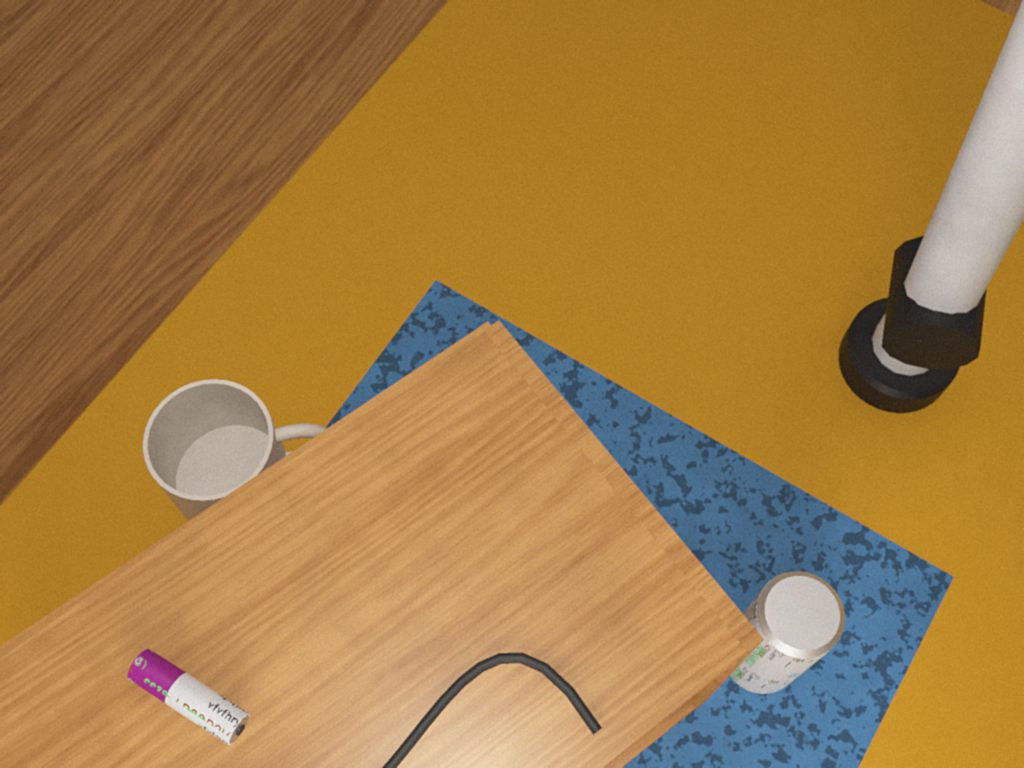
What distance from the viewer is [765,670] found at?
2.571ft

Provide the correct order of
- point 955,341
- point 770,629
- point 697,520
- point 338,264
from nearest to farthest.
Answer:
1. point 770,629
2. point 955,341
3. point 697,520
4. point 338,264

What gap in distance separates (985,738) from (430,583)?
0.43 meters

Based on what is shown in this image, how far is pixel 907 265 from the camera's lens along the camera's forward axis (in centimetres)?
84.9

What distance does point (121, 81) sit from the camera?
6.993ft

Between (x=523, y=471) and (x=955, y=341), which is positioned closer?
(x=523, y=471)

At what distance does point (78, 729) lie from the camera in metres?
0.64

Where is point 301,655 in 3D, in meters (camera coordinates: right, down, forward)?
(-0.112, 0.145, 0.657)

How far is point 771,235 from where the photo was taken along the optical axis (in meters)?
1.00

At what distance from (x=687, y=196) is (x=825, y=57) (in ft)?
0.62

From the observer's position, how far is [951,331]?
818 mm

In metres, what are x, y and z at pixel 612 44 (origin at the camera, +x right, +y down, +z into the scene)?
(0.087, -0.295, 1.072)

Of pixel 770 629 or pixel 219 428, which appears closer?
pixel 770 629

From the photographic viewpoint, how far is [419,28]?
2.18 m

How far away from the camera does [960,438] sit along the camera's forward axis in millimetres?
929

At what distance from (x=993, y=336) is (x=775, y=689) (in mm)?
339

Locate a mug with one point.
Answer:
(213,442)

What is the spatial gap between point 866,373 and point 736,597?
19.3 centimetres
